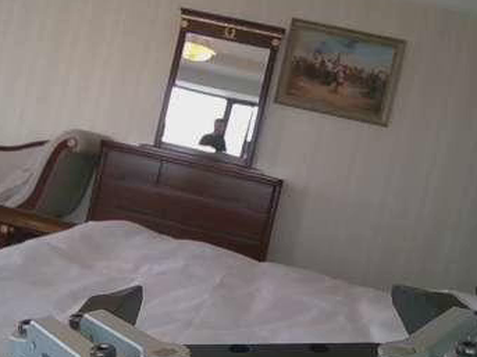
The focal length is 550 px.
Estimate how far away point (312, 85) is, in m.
3.650
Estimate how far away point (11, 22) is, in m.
3.772
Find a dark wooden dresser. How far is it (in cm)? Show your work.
Pixel: (178, 195)
Edges: (97, 177), (273, 218)
Size in pixels = √((273 − 97)² + (218 − 177)²) = 181 px
Actual size ≈ 108.3 cm
Depth = focal length × actual size ÷ size in pixels = 550 × 108.3 ÷ 181 = 329.1 cm
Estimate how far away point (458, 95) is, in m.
3.597
